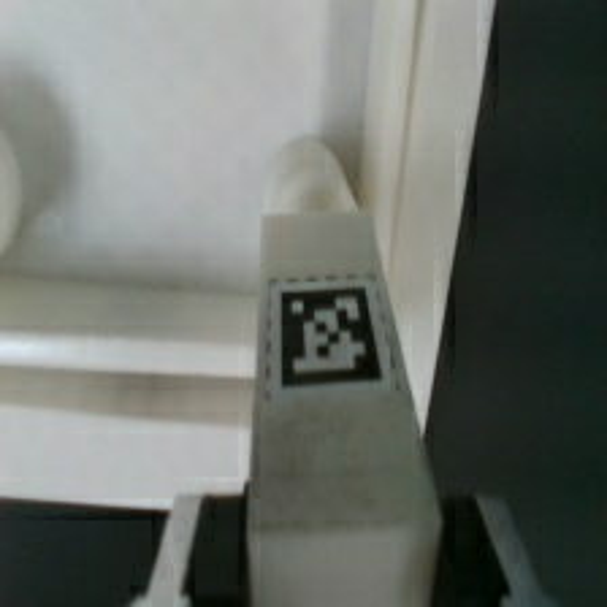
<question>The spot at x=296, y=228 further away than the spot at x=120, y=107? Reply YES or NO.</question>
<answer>NO</answer>
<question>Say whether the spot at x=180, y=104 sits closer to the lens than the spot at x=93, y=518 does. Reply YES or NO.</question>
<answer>YES</answer>
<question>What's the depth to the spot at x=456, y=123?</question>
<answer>5.3 inches</answer>
